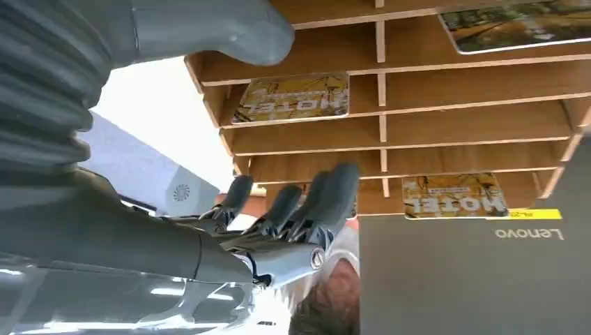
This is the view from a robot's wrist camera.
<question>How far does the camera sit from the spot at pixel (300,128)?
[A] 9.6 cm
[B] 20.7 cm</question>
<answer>B</answer>
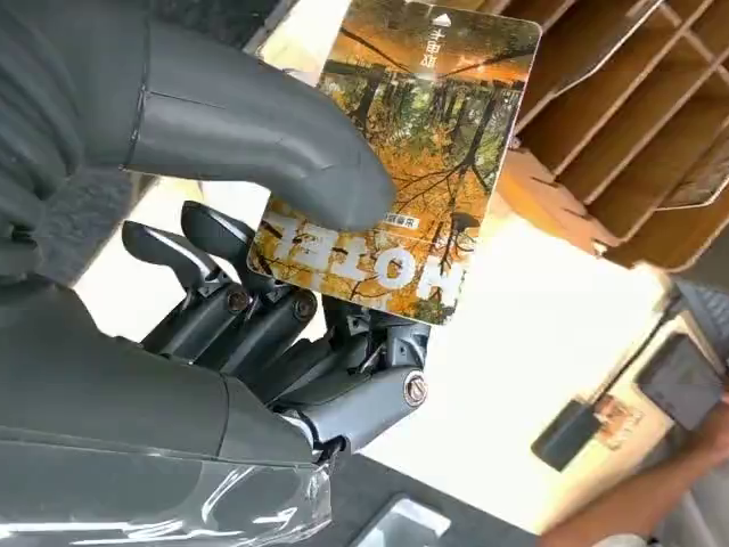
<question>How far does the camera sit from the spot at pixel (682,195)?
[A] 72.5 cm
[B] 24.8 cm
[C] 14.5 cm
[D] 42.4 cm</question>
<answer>B</answer>
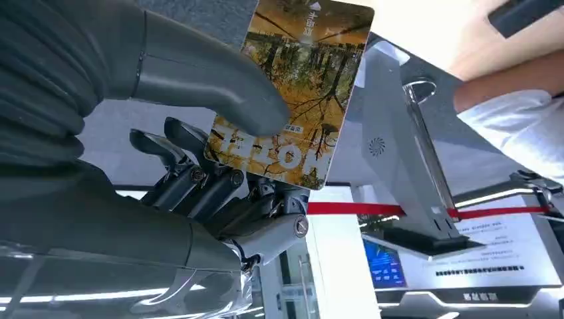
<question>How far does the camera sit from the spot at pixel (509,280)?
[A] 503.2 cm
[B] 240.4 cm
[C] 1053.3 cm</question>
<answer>A</answer>
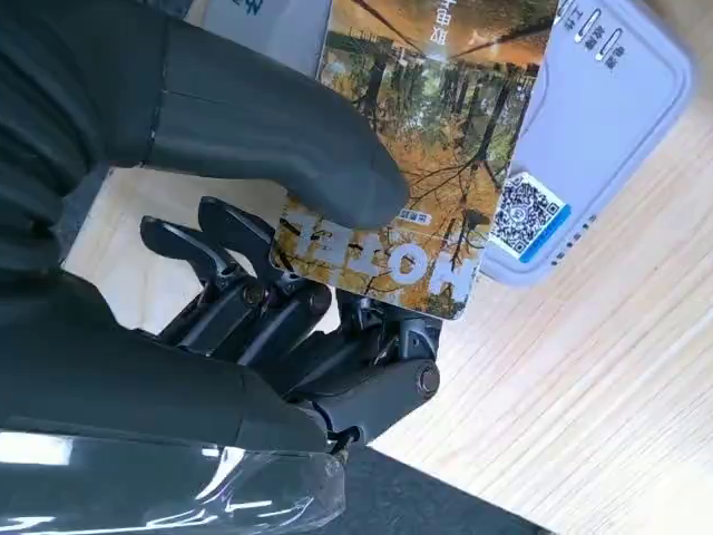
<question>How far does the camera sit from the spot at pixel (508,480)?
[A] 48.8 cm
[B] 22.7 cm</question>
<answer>B</answer>
